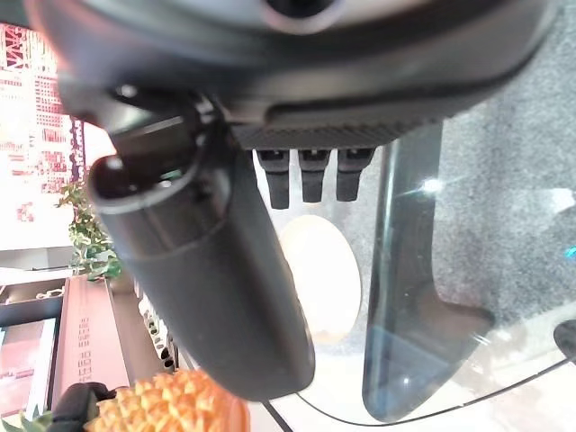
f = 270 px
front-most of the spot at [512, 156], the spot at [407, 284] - The spot at [512, 156].
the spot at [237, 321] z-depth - 0.063 m.
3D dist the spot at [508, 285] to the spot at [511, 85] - 0.141 m.
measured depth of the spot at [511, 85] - 0.186 m.
